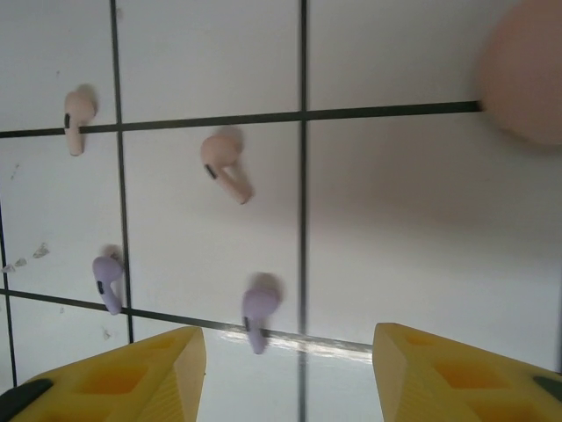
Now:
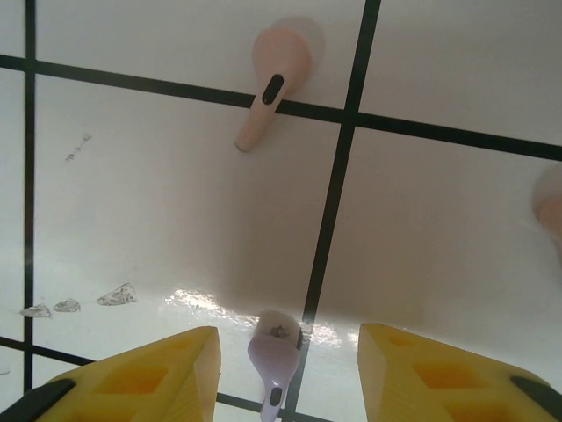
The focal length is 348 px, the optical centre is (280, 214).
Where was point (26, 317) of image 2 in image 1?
[4, 273]
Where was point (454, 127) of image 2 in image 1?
[164, 120]
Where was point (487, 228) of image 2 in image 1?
[193, 171]
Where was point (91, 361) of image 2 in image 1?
[35, 295]
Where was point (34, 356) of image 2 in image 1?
[10, 297]
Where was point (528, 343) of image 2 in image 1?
[233, 238]
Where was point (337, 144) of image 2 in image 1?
[117, 142]
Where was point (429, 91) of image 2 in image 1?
[149, 104]
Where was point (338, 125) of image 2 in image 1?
[115, 132]
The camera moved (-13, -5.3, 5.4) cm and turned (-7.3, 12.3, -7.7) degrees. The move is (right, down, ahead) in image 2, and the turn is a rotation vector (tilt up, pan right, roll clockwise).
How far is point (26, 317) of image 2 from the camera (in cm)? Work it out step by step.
Same point in image 1: (4, 273)
Lens distortion: small
Corrected for the turn = (4, 273) rotated by (7.3, -12.3, 7.7) degrees = (-146, 185)
Parallax in x = -146 − 26 = -172 px
Pixels from centre = -146 − 280 = -426 px
Depth = (focal length × move right − pixels from centre × move ahead) ÷ parallax = (348 × (-13) − (-426) × 5.4) ÷ (-172) = (-4524 − (-2300.4)) ÷ (-172) = -2223.6 ÷ (-172) = 12.9 cm
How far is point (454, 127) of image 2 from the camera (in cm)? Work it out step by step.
Same point in image 1: (164, 120)
Lens distortion: small
Corrected for the turn = (164, 120) rotated by (7.3, -12.3, 7.7) degrees = (84, 35)
Parallax in x = 84 − 454 = -370 px
Pixels from centre = 84 − 280 = -196 px
Depth = (focal length × move right − pixels from centre × move ahead) ÷ parallax = (348 × (-13) − (-196) × 5.4) ÷ (-370) = (-4524 − (-1058.4)) ÷ (-370) = -3465.6 ÷ (-370) = 9.4 cm
